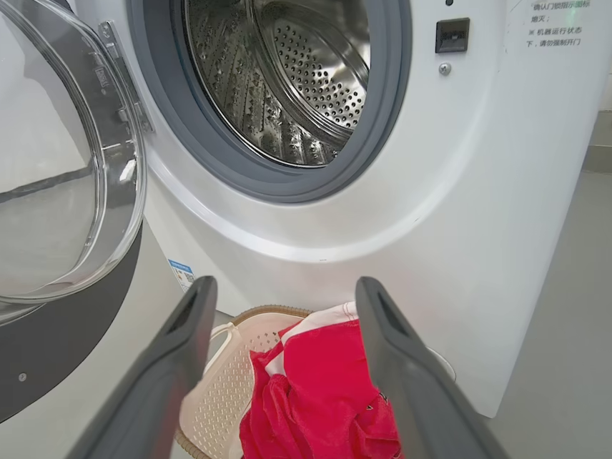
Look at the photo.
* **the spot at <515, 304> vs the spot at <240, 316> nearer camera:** spot at <515, 304>
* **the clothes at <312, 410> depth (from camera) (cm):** 41.6
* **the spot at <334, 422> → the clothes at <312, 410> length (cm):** 3.1
